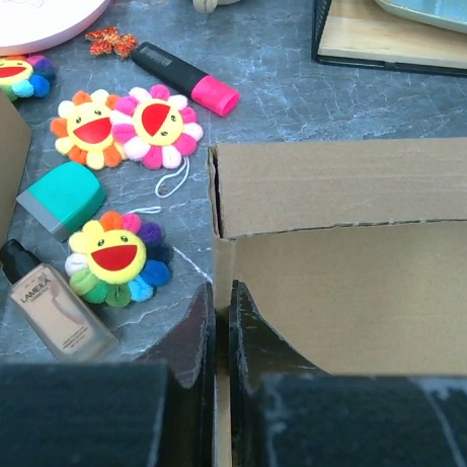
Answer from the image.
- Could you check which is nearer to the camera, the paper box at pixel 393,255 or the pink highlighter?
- The paper box
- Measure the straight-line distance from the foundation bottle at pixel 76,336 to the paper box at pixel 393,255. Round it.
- 18 centimeters
